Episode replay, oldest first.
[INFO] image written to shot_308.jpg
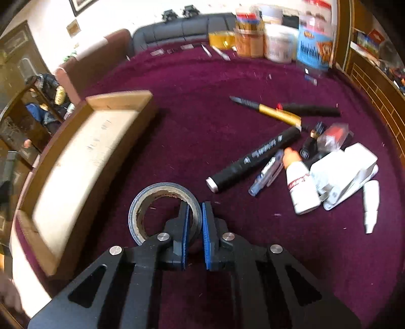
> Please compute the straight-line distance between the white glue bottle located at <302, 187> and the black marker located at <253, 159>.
6.0 cm.
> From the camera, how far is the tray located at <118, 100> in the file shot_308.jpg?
24.6 cm.
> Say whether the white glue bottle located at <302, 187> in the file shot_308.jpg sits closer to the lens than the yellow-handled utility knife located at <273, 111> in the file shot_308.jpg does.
Yes.
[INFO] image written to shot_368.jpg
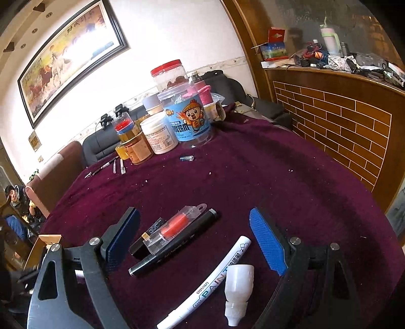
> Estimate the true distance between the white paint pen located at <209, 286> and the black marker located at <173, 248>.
7.2 cm.
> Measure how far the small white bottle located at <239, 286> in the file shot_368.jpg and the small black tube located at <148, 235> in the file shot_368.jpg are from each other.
14.0 cm.
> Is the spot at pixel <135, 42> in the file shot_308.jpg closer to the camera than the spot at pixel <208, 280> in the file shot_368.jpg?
No.
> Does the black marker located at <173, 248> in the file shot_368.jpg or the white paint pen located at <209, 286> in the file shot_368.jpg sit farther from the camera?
The black marker.
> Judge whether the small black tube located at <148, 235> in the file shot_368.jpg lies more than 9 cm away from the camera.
Yes.
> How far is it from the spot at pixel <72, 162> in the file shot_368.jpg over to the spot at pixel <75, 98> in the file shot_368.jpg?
77.5 cm.
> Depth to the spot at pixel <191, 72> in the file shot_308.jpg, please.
31.3 cm.
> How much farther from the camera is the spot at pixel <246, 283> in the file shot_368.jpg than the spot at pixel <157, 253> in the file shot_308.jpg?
3.8 cm.
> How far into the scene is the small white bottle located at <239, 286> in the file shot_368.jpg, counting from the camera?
10.4 cm.
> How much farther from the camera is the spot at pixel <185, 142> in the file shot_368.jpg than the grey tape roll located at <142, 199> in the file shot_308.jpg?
28.7 cm.
